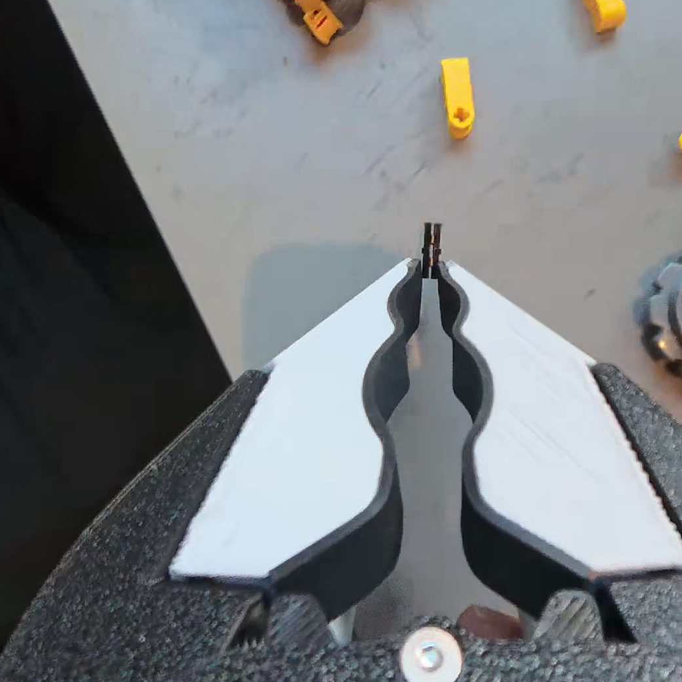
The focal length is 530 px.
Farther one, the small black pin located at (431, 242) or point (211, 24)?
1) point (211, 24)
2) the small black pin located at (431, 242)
1

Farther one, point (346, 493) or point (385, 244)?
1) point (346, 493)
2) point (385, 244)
2

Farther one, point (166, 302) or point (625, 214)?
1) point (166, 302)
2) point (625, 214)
1

